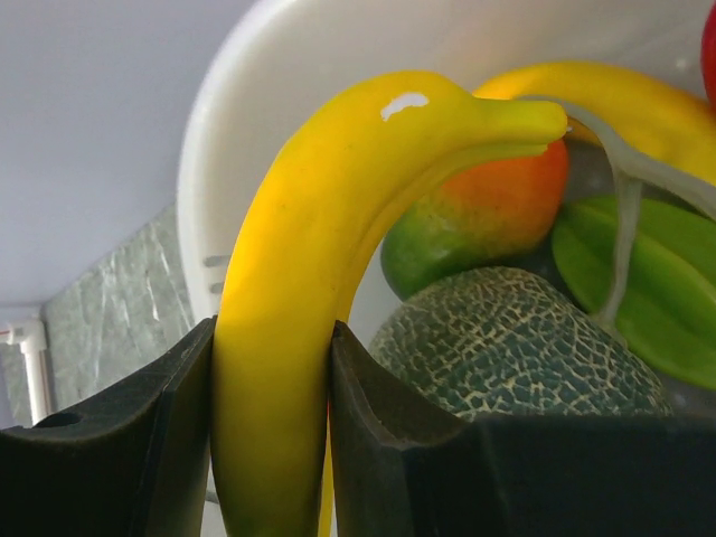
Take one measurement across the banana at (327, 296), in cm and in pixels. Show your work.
Actual size ≈ 12.7 cm
Endpoints: (216, 477), (457, 85)
Apparent size = √((457 - 216)² + (477 - 85)²) = 460 px
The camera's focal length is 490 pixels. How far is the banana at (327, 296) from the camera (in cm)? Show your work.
Depth = focal length · actual size / apparent size = 490 · 12.7 / 460 = 13.5 cm
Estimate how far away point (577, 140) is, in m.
0.22
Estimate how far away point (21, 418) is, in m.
0.80
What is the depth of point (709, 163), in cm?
17.9
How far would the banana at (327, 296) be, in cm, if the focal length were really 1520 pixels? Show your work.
Depth = focal length · actual size / apparent size = 1520 · 12.7 / 460 = 42.0 cm
